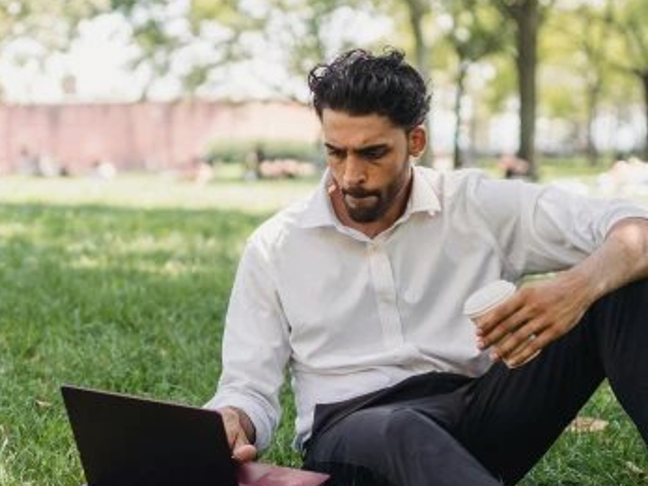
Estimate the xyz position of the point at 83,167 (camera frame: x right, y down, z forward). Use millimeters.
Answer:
(-12589, -3984, 56623)

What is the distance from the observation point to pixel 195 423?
2774 mm

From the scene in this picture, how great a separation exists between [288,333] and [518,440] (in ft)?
2.69

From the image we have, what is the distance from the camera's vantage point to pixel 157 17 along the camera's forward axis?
119 ft

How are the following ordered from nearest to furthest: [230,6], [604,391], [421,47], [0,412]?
[0,412] < [604,391] < [421,47] < [230,6]

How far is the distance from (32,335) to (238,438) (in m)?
2.51

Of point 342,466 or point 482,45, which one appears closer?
point 342,466

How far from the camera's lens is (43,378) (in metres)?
4.92

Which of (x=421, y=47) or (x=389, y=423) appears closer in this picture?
(x=389, y=423)

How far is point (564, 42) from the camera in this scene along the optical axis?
48523mm

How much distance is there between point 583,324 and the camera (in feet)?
11.2

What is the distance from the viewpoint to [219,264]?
8.28 meters

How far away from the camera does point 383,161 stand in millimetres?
3530

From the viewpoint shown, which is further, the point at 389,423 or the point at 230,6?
the point at 230,6

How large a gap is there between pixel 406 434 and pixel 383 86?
1.07 metres

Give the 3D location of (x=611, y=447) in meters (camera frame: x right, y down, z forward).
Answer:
(1.12, 0.81, 4.44)

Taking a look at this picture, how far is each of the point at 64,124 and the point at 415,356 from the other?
5504cm

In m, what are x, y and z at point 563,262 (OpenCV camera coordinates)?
(0.78, 0.07, 3.74)

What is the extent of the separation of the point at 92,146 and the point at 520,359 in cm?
5499

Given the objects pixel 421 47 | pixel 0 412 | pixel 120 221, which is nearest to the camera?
pixel 0 412

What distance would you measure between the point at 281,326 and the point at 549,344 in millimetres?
863

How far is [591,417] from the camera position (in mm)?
5005

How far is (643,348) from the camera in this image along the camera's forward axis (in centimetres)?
330
